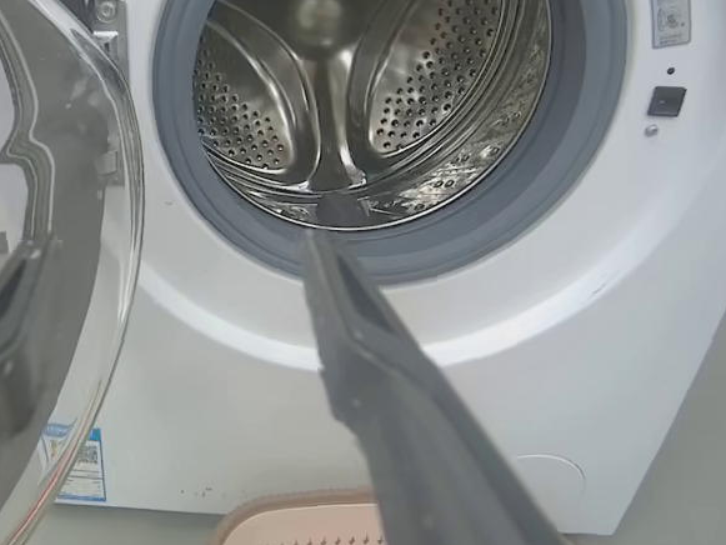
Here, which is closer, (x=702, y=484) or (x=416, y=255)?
(x=416, y=255)

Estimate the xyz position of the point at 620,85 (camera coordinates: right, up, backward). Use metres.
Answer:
(0.181, 0.136, -0.493)

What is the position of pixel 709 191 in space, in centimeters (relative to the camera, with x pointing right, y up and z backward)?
(25.1, 6.2, -52.9)

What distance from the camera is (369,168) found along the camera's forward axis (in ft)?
2.909

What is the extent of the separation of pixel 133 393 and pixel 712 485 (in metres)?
0.699

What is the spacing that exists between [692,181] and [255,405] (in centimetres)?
39.4

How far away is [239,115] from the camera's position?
2.688 feet

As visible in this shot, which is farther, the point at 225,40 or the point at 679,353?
the point at 225,40

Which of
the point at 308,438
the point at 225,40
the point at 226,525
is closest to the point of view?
the point at 226,525

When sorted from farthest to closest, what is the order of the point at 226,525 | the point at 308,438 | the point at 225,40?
the point at 225,40
the point at 308,438
the point at 226,525

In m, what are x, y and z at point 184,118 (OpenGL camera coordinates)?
(-0.134, 0.118, -0.450)

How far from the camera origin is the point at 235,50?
778 millimetres

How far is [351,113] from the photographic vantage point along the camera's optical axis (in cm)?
85.5

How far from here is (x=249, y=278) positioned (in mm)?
530

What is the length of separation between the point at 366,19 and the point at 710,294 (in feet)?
1.583

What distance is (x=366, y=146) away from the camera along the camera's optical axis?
2.896 feet

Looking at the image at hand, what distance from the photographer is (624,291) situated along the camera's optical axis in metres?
0.567

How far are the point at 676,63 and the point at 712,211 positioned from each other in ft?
0.391

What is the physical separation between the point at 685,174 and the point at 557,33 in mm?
146

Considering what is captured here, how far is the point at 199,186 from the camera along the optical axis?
0.484 m

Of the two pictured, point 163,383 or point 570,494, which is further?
point 570,494

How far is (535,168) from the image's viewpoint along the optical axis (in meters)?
0.531

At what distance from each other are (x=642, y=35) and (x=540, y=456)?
0.386 metres
